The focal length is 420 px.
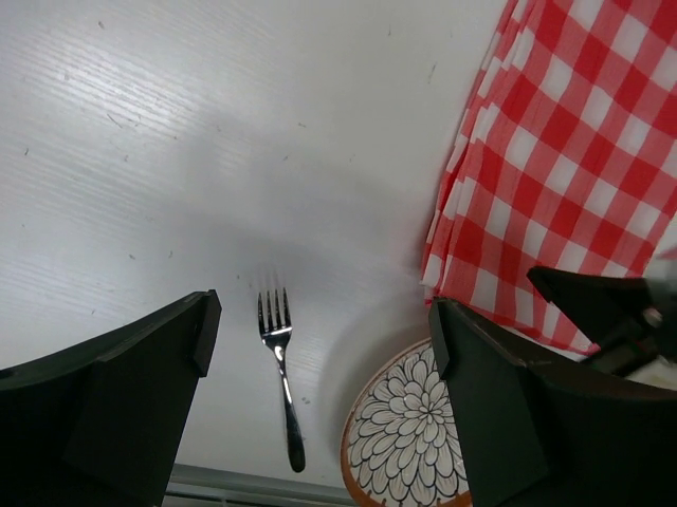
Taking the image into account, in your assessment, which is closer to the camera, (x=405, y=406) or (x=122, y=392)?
(x=122, y=392)

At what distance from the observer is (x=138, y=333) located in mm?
104

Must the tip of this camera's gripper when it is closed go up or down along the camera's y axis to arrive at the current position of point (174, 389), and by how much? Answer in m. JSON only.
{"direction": "down", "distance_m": 0.022}

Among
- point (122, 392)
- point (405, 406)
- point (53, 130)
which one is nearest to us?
point (122, 392)

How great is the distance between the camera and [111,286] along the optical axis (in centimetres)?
29.5

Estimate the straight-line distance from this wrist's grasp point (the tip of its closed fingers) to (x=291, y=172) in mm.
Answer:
183

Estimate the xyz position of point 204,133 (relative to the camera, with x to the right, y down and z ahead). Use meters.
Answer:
(-0.093, -0.086, 0.287)

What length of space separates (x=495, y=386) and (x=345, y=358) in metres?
0.28

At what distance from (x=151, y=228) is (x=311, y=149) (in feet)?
0.42

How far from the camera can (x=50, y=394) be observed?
0.07 metres

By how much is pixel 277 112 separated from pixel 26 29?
0.15 metres

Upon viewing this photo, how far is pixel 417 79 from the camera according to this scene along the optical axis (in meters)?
0.32

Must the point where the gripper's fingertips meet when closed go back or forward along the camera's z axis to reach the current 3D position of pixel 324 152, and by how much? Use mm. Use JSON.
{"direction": "forward", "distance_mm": 165}

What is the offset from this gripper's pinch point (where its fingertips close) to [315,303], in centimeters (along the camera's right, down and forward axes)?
(-1.3, 2.2, 19.8)

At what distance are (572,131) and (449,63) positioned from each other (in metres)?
0.14

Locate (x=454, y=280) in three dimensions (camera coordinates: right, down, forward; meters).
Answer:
(0.091, 0.018, 0.329)

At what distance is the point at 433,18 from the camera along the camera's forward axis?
12.25 inches

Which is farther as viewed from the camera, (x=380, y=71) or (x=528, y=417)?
(x=380, y=71)

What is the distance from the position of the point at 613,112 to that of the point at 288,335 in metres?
0.35

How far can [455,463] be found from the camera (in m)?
0.43

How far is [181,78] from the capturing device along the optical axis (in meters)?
0.27

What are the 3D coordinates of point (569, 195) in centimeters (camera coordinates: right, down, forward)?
(21.7, -5.8, 38.7)

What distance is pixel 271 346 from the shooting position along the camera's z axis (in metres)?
0.34

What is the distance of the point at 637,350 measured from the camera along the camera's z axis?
0.615 feet

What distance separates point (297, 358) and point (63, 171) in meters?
0.22

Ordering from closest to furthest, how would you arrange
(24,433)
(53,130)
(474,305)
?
(24,433), (53,130), (474,305)

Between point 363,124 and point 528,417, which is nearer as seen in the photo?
point 528,417
